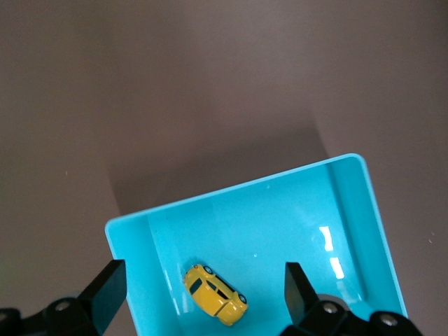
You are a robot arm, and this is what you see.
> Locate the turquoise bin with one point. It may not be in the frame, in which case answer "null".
280,224
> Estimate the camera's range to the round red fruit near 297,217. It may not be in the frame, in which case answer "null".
null
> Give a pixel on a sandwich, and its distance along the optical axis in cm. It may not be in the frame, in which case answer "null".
null
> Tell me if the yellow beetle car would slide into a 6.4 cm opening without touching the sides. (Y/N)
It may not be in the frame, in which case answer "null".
Y
